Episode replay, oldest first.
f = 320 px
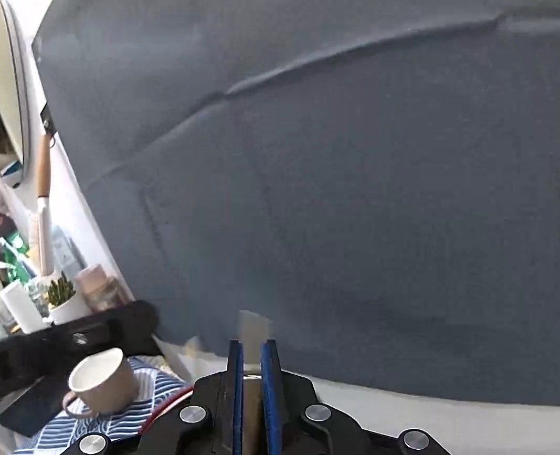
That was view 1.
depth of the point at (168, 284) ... 43.2 cm
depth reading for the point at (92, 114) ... 36.2 cm
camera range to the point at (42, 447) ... 30.0 cm
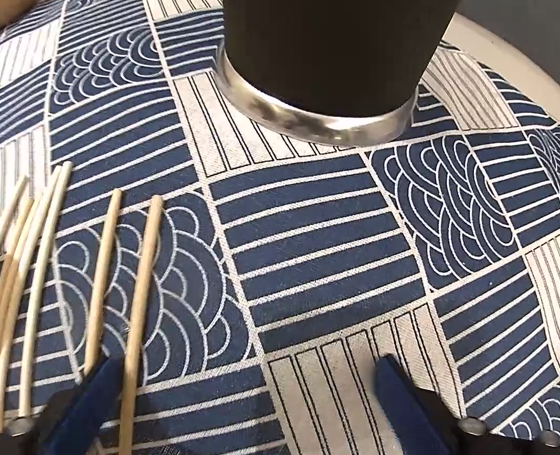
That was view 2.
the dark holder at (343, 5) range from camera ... 9.0 cm
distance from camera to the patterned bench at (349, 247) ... 13.0 cm
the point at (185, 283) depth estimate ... 11.8 cm
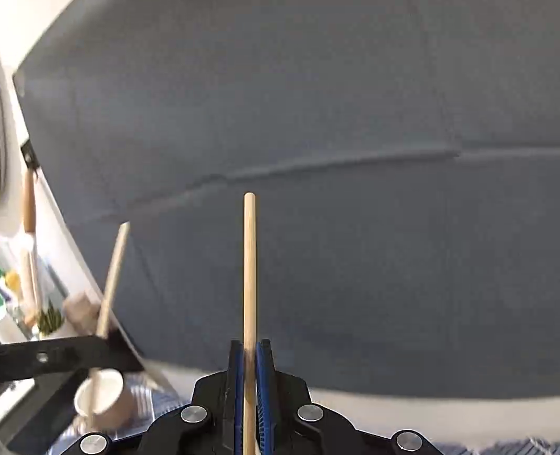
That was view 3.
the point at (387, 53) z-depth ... 21.1 cm
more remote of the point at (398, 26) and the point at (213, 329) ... The point at (213, 329)
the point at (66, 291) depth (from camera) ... 60.5 cm
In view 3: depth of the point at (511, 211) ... 21.8 cm
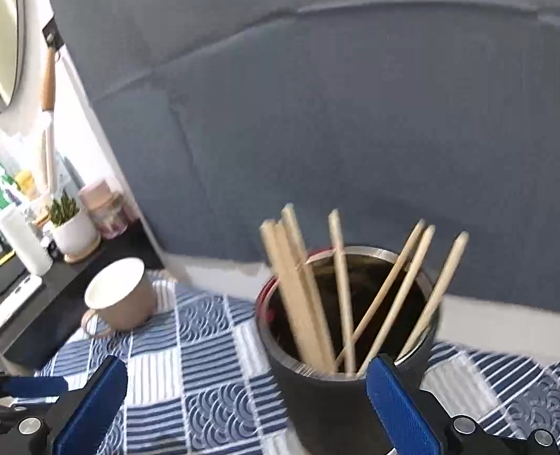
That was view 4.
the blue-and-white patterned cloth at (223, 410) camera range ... 28.5 cm
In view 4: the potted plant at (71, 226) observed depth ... 46.4 cm
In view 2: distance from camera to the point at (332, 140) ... 14.8 cm
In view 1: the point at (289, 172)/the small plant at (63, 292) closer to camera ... The point at (289, 172)
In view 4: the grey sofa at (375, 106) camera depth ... 26.4 cm
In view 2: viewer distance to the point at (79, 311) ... 10.9 cm
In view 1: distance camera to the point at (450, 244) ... 20.0 cm
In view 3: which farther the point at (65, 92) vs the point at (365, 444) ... The point at (65, 92)
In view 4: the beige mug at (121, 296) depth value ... 37.7 cm
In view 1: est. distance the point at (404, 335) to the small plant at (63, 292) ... 54.5 cm
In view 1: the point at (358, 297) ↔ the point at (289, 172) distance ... 11.8 cm
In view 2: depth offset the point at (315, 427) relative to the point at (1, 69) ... -6.0 cm
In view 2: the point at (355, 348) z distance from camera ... 11.5 cm
